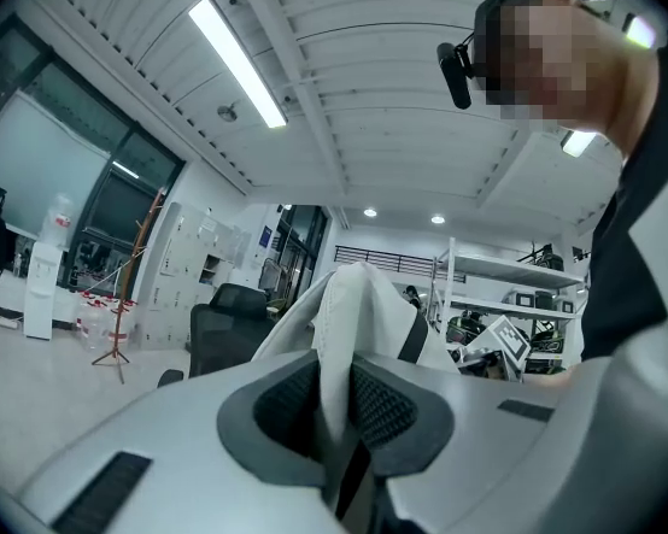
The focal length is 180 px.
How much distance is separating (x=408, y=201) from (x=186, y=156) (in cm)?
342.5

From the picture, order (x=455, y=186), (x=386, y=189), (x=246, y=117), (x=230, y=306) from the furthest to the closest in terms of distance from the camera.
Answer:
(x=386, y=189)
(x=455, y=186)
(x=246, y=117)
(x=230, y=306)

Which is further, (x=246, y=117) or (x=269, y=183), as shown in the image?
(x=269, y=183)

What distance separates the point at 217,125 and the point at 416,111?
7.943ft

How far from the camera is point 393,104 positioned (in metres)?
1.263

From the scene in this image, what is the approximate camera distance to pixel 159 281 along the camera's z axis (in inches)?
64.96

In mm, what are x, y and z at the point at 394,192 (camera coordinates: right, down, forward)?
(908, -1103, 2507)

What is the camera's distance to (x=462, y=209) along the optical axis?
2.204 m

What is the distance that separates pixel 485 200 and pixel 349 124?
1899 millimetres

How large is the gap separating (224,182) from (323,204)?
1.812 meters

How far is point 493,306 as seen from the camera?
1366 millimetres

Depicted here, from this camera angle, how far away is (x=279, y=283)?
4580 millimetres

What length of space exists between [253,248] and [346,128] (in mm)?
3039

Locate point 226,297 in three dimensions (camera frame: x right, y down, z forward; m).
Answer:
(-0.654, 0.189, 1.006)

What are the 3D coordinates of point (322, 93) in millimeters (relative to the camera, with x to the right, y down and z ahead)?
(-97, -1623, 1292)

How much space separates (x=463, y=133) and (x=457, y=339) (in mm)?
1983

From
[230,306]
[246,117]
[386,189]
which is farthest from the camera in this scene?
[386,189]

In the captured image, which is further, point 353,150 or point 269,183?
point 269,183

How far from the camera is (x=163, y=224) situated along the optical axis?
1.791m

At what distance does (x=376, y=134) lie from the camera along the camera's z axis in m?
1.660

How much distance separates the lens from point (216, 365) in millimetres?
827

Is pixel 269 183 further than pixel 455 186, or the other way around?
pixel 269 183

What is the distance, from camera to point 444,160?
173.6cm
